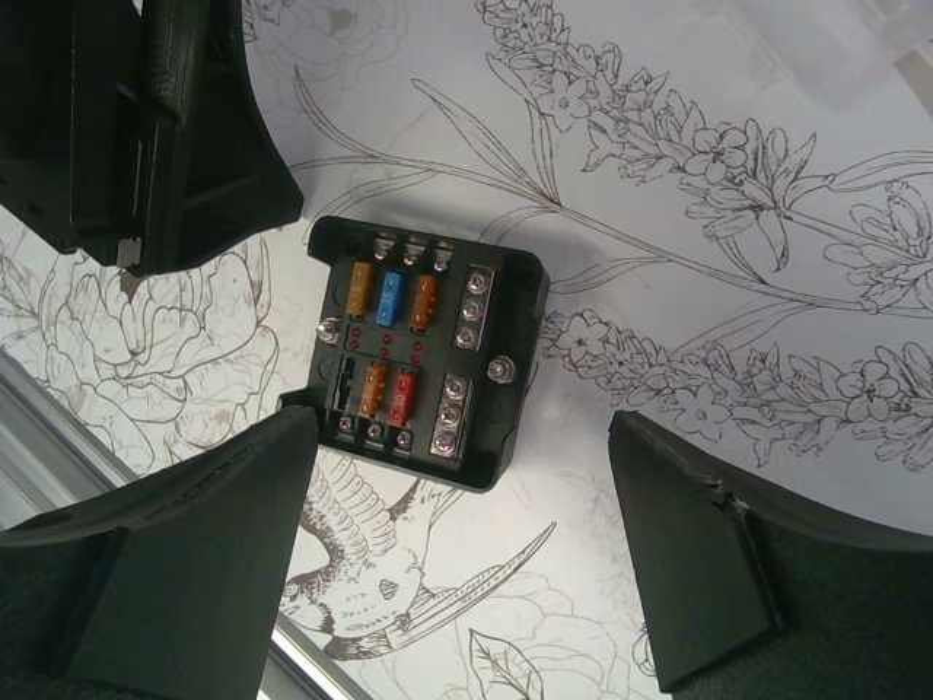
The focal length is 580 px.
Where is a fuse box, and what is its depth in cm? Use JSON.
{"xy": [423, 360], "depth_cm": 21.1}
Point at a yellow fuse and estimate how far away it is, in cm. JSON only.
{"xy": [360, 280], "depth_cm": 20.8}
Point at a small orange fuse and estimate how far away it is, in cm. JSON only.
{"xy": [423, 309], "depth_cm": 20.4}
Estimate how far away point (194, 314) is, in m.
0.263
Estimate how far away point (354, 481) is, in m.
0.245
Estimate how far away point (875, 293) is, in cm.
20.0
